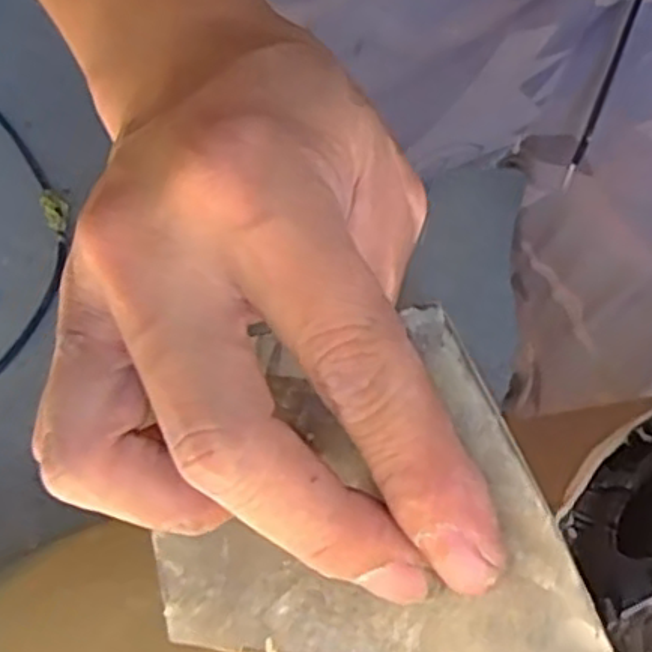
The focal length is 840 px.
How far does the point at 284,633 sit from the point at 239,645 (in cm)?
1.6

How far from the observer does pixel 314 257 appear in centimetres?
15.5

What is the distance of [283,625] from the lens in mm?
195

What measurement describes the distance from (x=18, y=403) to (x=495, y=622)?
1.017 metres

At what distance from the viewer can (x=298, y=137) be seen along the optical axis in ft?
0.529

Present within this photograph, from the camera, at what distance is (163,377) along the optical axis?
0.505 feet

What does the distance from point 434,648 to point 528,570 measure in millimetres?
28

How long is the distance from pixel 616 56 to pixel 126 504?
1.349 feet

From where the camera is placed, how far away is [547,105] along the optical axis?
19.75 inches

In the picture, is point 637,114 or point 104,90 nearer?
point 104,90

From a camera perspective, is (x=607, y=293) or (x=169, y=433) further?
(x=607, y=293)

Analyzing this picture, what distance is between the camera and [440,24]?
0.453m

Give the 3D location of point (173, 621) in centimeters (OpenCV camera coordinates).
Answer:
(-4.0, 7.6, 21.7)

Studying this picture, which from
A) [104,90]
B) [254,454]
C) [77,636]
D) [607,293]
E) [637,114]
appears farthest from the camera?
[607,293]

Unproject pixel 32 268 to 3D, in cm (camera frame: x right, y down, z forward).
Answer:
(-45.3, -8.9, 125.1)

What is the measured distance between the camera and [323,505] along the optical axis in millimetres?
155

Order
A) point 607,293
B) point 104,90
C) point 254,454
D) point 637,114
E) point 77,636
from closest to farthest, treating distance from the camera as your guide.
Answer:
1. point 254,454
2. point 104,90
3. point 77,636
4. point 637,114
5. point 607,293

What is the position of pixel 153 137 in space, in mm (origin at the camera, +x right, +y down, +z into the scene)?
(-36, -39, 168)

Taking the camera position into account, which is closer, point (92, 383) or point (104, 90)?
point (92, 383)

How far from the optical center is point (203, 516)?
166 mm

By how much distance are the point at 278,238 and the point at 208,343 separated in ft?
0.077

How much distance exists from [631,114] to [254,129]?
0.399 m

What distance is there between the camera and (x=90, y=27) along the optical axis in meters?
0.240
